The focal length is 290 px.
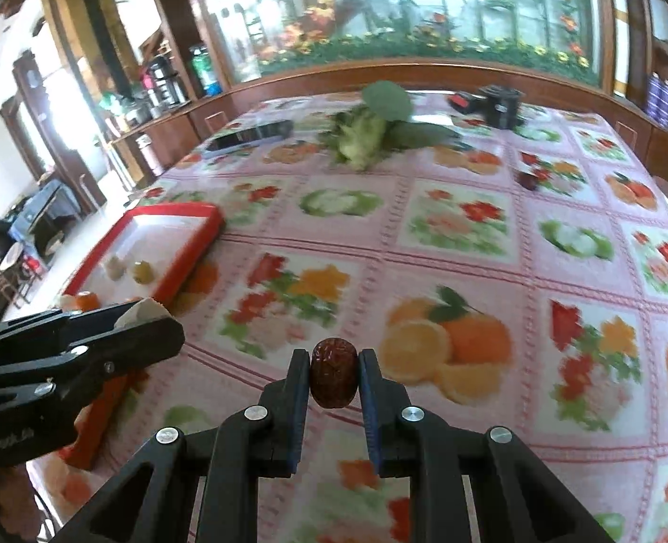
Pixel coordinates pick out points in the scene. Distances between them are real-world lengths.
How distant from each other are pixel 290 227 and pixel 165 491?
0.25 metres

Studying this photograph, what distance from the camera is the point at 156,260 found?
292 mm

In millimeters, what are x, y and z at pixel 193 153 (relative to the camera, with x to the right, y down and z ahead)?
(-279, -240, 503)

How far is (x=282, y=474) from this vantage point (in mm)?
63

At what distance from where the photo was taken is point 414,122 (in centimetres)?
40.2

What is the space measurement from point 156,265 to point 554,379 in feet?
1.25

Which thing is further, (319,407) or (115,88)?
(115,88)

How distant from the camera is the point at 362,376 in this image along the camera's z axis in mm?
101

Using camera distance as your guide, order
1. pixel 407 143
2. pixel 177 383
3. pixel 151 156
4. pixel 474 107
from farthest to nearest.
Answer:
pixel 151 156, pixel 474 107, pixel 407 143, pixel 177 383

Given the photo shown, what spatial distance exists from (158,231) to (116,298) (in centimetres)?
10.9

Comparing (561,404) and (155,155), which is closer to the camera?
(561,404)

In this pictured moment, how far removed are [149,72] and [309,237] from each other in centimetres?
197.6

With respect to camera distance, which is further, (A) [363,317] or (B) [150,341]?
(A) [363,317]

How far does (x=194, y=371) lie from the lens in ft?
0.63

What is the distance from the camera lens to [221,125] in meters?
1.34

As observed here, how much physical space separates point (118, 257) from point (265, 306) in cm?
23.4

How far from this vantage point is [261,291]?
0.765 feet

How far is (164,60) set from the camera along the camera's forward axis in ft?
4.02

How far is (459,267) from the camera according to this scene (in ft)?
0.68

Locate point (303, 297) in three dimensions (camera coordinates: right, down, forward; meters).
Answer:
(-0.023, 0.020, 0.220)

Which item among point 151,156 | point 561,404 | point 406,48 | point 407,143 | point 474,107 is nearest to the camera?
point 561,404

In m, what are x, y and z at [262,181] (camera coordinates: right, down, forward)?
(-0.093, -0.118, 0.361)

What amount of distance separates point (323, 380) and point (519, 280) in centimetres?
17.0
